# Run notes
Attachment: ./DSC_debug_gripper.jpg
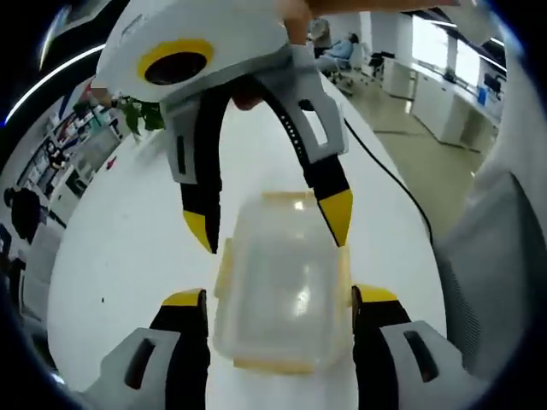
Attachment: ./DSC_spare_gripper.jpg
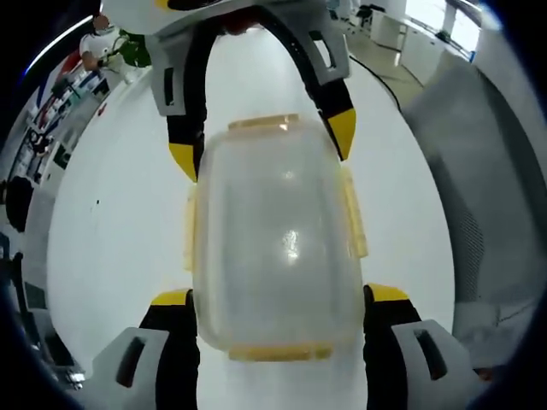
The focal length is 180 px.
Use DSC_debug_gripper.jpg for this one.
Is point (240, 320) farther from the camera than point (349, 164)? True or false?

false

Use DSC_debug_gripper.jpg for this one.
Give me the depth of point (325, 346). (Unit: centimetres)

15.5

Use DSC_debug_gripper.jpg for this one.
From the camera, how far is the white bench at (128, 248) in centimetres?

27.0

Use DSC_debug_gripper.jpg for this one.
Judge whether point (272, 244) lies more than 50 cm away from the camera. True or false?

false

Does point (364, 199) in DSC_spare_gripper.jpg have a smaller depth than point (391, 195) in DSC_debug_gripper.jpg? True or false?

true

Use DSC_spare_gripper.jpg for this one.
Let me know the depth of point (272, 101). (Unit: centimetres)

26.0

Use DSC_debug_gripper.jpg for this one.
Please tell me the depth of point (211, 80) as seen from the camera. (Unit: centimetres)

7.2

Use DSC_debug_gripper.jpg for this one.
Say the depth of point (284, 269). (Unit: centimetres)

22.2

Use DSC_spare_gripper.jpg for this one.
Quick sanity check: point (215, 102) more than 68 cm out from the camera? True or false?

false

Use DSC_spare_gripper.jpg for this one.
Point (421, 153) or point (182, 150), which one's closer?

point (182, 150)

